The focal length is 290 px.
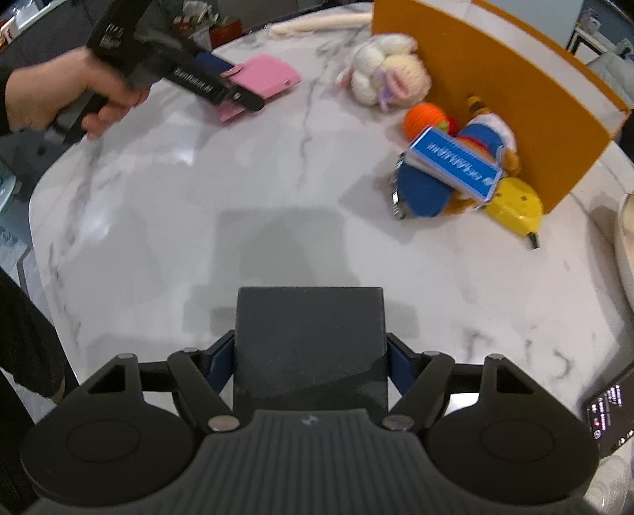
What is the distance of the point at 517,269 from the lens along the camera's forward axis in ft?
0.657

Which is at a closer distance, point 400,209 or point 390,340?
point 390,340

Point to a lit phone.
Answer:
(612, 411)

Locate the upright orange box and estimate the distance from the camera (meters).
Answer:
(499, 102), 0.199 meters

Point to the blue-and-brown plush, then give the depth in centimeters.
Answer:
[436,186], 17.5 centimeters

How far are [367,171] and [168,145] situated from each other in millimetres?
206

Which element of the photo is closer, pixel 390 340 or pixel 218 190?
pixel 390 340

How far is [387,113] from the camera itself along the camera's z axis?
274mm

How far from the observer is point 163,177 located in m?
0.250

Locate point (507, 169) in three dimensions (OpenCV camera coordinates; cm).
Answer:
(14.6, -7.3, 17.9)

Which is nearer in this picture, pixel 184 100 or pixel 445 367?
pixel 445 367

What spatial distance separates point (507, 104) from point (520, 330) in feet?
0.634

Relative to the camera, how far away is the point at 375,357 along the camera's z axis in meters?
0.115

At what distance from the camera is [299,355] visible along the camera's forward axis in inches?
4.53

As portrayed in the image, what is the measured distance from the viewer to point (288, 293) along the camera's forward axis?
125 millimetres

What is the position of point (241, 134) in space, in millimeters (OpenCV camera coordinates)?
(-69, -131, 267)

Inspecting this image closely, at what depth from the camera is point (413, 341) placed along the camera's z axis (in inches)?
7.22

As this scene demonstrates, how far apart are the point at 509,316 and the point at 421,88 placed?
0.221 metres

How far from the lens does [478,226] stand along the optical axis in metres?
0.217

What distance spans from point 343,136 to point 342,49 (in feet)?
0.681
